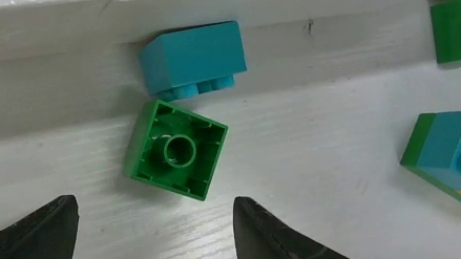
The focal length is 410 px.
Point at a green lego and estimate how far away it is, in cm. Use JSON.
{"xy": [177, 144], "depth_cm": 16.3}
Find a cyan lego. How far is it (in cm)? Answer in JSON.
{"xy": [187, 63], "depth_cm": 14.8}
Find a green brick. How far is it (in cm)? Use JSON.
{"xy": [420, 133], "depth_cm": 21.7}
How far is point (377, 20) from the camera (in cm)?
21.0
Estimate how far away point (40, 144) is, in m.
0.16
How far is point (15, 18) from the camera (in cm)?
8.5
